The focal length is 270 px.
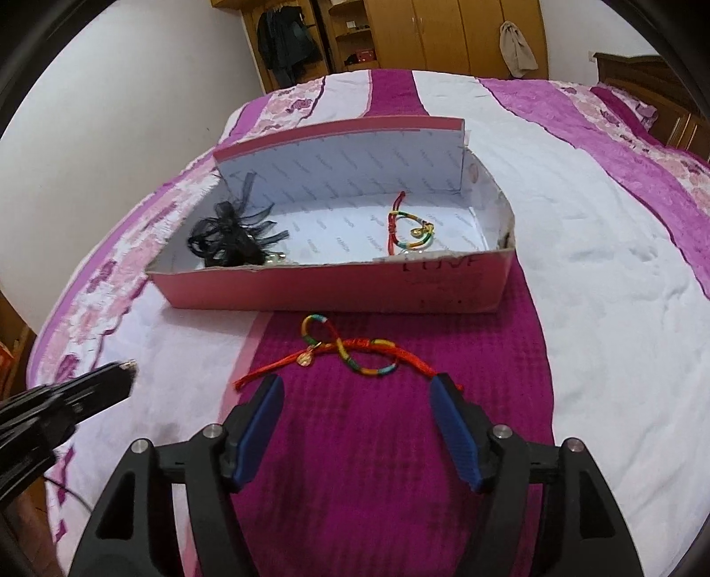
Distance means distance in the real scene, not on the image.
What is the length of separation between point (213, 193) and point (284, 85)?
2.97 meters

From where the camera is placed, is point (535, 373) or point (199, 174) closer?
point (535, 373)

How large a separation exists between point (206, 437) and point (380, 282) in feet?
0.36

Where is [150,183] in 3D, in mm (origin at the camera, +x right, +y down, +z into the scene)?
(-1343, -820, 1271)

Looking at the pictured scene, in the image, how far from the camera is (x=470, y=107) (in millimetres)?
601

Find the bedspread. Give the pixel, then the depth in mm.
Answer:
(377, 465), 110 mm

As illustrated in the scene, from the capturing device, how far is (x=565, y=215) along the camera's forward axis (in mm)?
196

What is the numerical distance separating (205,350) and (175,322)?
5.5cm

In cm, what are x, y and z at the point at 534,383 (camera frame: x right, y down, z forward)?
(9.3, 3.9, 11.7)

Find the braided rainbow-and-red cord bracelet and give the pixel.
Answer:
(355, 352)

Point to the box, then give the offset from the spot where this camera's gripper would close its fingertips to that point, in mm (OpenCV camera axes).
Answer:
(337, 289), offset (-11, -47, 23)

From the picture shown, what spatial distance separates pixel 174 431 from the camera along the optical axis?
0.13 meters

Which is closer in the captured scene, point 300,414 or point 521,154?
point 300,414

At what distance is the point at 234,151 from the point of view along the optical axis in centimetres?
23.8

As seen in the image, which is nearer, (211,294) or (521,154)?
(211,294)

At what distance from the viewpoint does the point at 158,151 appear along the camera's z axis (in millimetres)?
1257

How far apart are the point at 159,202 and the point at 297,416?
614 mm

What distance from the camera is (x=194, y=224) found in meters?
0.23

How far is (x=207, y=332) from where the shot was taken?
182 millimetres

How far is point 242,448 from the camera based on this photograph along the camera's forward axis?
0.226ft
